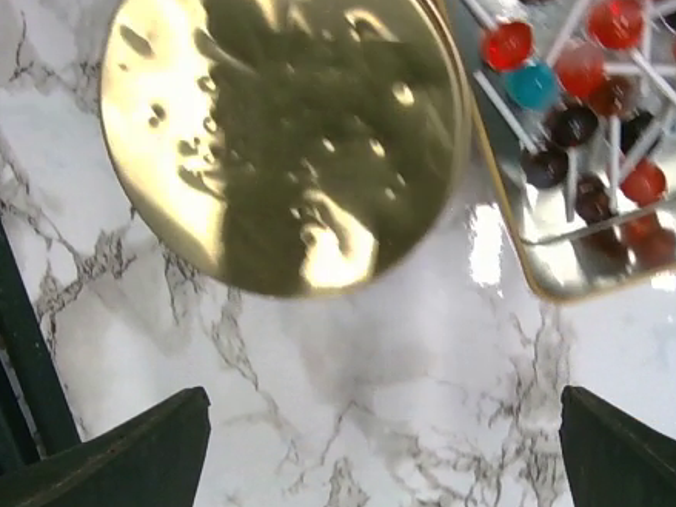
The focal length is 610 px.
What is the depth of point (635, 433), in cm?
10.9
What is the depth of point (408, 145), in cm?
13.5
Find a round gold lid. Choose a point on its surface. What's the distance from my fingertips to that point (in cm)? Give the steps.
Where the fingertips would meet: pixel (382, 402), depth ≈ 14.9 cm
Round gold lid: pixel (288, 125), depth ≈ 13.5 cm
Ahead = object depth − fingertip depth = 13.5 − 14.9 = -1.4 cm
Right of the fingertips ≈ -2.0 cm
Down from the fingertips ≈ -6.3 cm
Distance = √(ahead² + right² + down²) = √((-1.4)² + (-2.0)² + (-6.3)²) = 6.8 cm
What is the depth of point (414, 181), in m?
0.138
